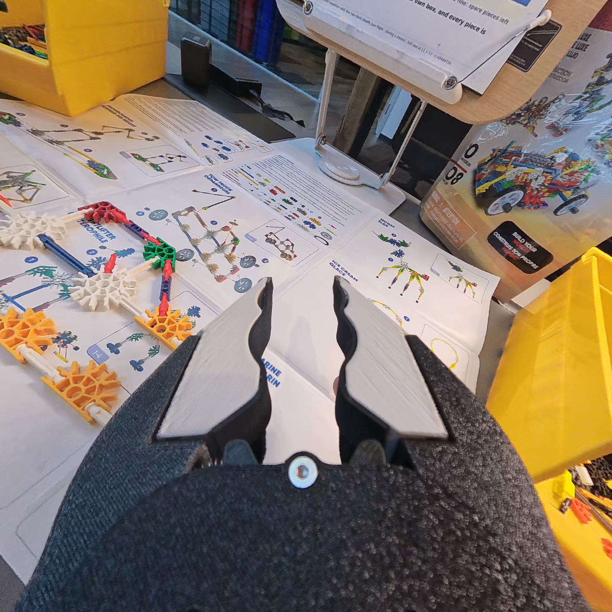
1. Say the depth of the surface at (240, 17). In metres, please.
Depth: 3.679 m.
2. Depth estimate for the surface at (232, 405), please. In metres, please.
Roughly 0.069 m from the viewpoint.
3. Give me the range from the camera to the surface at (129, 33). In metres, please.
0.340 m, roughly.
4. Now determine: the surface at (486, 214) or the surface at (130, 321), which is farther from the camera?
The surface at (486, 214), it's more distant.
